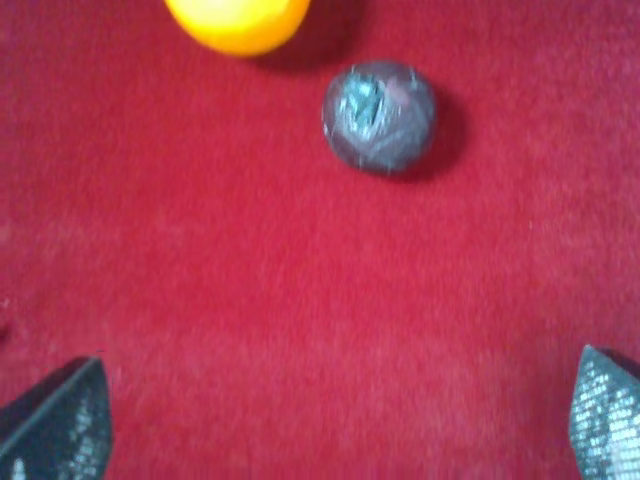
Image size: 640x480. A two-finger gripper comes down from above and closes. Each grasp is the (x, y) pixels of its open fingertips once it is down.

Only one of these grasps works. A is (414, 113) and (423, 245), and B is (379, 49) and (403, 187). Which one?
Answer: B

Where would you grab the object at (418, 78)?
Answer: [[306, 87], [447, 154]]

